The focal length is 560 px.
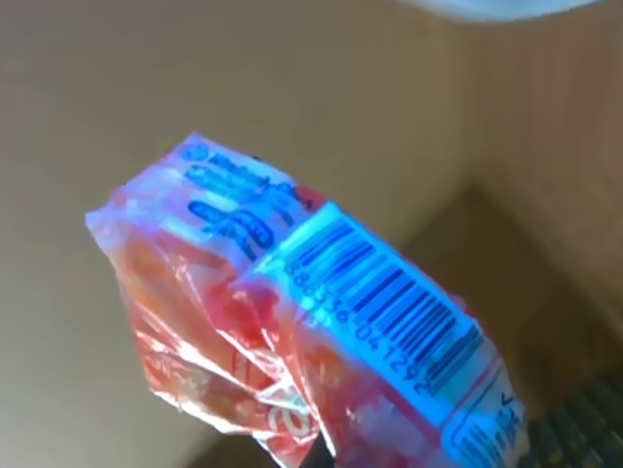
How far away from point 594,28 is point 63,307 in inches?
13.21

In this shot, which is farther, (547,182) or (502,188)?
(502,188)

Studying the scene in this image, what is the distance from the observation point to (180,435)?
83.5 centimetres

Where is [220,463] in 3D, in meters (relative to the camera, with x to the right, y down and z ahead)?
(-0.152, 0.396, 0.991)

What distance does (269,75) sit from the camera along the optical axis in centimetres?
31.1

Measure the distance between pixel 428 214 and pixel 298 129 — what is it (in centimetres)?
46.1

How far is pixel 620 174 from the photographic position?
0.27 meters

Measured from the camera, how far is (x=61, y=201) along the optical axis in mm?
290

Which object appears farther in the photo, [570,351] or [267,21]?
[570,351]

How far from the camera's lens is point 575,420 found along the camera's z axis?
490 millimetres

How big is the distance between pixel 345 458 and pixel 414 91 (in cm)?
41.3

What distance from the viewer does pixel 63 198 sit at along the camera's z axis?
0.951 feet

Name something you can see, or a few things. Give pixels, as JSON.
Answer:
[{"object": "packet", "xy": [319, 344]}]

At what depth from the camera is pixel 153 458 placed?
841 millimetres

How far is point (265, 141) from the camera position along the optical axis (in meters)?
0.36

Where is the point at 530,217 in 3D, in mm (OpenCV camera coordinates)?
(249, -19, 609)

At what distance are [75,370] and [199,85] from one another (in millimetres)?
279

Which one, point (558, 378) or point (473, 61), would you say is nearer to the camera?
point (473, 61)
